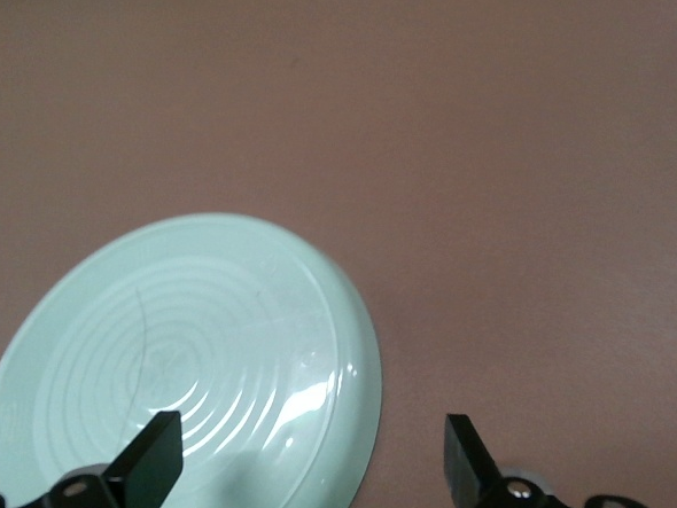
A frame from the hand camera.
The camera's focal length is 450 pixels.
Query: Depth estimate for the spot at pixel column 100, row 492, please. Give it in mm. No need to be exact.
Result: Looks like 103mm.
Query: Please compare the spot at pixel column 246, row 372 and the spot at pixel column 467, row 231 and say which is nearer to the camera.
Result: Pretty sure it's the spot at pixel column 246, row 372.
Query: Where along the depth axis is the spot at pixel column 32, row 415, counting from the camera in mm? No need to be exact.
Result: The spot at pixel column 32, row 415 sits about 191mm away.
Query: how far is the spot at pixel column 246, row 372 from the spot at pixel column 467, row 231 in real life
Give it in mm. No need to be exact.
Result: The distance is about 124mm.
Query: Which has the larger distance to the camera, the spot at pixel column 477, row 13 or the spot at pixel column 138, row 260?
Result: Farther: the spot at pixel column 477, row 13
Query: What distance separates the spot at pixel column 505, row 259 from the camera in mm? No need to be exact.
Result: 209mm.
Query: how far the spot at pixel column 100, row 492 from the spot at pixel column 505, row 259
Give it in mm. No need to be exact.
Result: Around 179mm.
